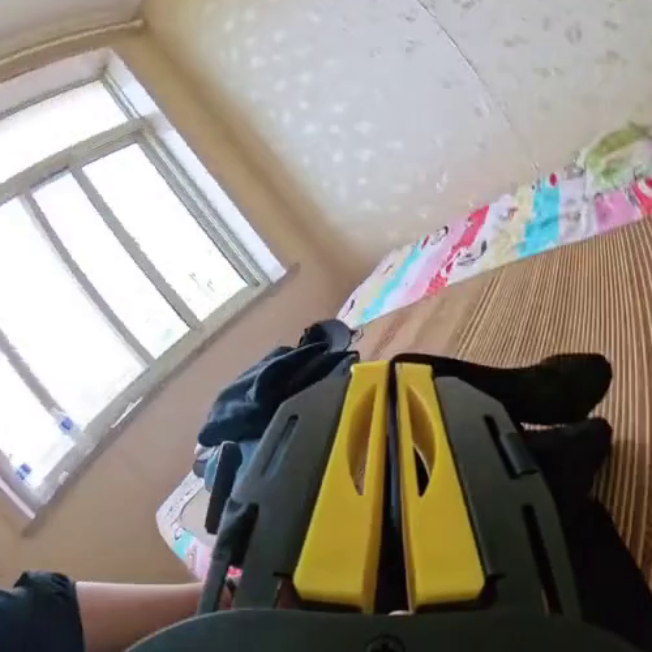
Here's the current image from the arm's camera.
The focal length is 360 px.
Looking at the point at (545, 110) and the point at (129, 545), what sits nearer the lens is the point at (545, 110).
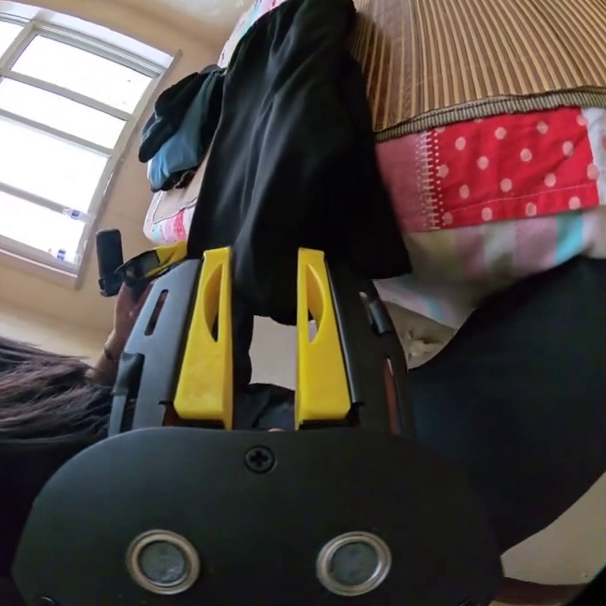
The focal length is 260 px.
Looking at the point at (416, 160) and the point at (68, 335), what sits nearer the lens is the point at (416, 160).
